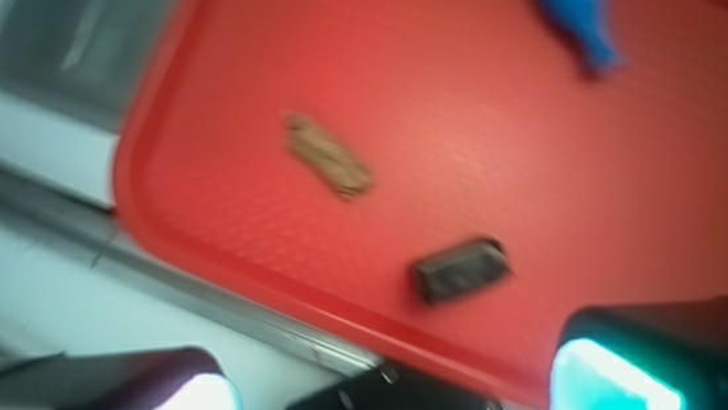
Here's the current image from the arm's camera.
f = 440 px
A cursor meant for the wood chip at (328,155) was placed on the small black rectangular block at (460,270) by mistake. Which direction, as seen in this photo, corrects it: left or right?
left

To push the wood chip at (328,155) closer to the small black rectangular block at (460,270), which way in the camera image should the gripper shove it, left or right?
right

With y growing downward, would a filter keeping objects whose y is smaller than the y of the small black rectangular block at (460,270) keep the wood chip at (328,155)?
yes

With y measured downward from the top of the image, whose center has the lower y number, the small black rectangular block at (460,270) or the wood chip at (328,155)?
the wood chip

